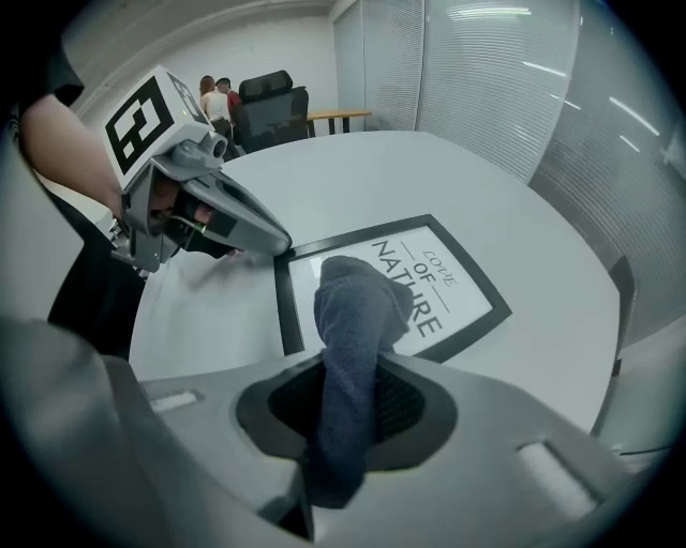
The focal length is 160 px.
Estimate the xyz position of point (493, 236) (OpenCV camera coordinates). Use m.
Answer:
(0.219, -0.050, 0.185)

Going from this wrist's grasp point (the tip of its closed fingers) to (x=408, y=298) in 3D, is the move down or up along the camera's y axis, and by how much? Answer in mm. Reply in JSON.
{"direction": "up", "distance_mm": 31}

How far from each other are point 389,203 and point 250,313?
230 millimetres

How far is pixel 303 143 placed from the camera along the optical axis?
1.581ft

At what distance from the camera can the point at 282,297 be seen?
150 mm

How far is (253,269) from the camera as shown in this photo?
176mm

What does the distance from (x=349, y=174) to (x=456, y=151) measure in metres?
0.462

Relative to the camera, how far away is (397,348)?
4.63 inches

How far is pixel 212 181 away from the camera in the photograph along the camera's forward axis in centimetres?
11.1

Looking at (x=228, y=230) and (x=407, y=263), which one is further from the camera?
(x=407, y=263)

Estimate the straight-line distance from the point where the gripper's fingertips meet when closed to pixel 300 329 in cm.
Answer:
4.0

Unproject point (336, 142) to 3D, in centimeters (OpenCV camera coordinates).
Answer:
(-2.6, -42.3, 45.7)

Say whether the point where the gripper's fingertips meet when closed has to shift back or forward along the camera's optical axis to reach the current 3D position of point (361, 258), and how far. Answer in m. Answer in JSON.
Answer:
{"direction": "forward", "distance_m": 0.062}

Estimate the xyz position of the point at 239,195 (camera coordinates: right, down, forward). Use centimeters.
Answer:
(-11.1, -8.0, 14.6)

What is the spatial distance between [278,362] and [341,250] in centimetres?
12.6

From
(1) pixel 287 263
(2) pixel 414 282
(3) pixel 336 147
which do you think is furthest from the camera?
(3) pixel 336 147

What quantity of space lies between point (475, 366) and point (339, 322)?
0.125 metres

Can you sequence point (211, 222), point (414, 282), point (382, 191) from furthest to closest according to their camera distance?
point (382, 191), point (414, 282), point (211, 222)

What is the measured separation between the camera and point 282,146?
19.58 inches

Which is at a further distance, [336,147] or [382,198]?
[336,147]

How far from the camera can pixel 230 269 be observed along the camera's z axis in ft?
0.586

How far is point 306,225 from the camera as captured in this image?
0.210 metres

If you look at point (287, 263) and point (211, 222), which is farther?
point (287, 263)

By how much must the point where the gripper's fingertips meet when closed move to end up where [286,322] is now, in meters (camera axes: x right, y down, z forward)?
(-0.044, -0.006, 0.030)

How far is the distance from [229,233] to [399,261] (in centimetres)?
16.0

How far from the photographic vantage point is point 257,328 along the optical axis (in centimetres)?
13.6

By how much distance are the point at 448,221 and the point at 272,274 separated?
241 millimetres
